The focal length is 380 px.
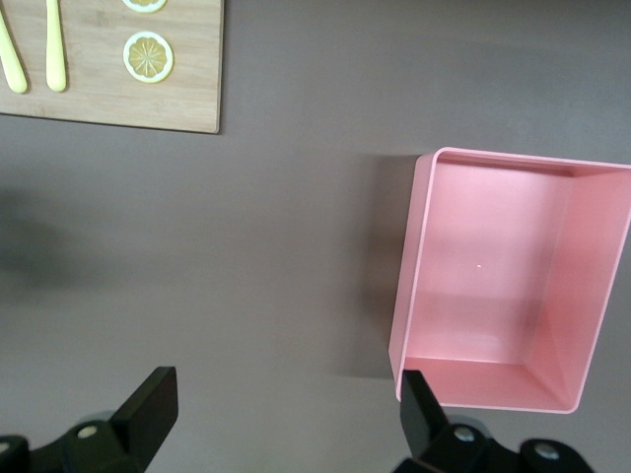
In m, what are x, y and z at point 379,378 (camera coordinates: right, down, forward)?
(0.094, 0.218, 0.588)

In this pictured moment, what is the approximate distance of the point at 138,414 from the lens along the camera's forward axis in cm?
11.6

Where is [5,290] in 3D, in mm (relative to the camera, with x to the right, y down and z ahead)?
(-448, 75, 542)

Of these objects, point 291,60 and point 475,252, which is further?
point 475,252

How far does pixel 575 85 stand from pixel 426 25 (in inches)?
8.46

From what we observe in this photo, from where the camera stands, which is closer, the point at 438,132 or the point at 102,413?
the point at 438,132

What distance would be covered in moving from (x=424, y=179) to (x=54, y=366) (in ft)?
1.960

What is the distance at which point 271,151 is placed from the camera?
510 mm

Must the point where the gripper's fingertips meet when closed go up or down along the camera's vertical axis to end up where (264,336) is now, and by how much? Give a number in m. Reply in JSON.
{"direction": "down", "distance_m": 0.087}

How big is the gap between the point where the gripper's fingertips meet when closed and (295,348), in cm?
42.4

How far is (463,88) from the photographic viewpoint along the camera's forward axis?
498mm

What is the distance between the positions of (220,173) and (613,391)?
2.273 ft

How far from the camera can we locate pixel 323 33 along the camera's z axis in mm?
480

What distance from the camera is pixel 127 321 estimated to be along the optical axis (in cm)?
55.7

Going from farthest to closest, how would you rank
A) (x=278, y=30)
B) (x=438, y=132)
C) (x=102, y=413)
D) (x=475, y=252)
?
(x=102, y=413)
(x=475, y=252)
(x=438, y=132)
(x=278, y=30)

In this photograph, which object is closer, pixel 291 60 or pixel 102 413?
pixel 291 60

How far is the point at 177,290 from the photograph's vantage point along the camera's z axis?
54.9 centimetres

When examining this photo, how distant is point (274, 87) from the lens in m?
0.492

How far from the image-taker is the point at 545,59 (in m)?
0.492

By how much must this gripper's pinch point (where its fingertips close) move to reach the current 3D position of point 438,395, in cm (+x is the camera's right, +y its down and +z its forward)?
(16.7, 14.5, 32.8)

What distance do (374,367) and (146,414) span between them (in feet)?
1.648

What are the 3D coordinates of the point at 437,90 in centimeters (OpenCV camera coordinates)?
(15.6, -19.4, 49.8)

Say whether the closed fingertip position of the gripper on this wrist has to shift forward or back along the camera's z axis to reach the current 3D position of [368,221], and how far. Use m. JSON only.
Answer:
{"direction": "forward", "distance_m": 0.370}

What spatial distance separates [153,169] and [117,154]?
0.050 m

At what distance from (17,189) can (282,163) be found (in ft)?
1.185

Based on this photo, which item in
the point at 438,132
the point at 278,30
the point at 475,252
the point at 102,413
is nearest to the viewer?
the point at 278,30

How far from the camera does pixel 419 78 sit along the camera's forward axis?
494 millimetres
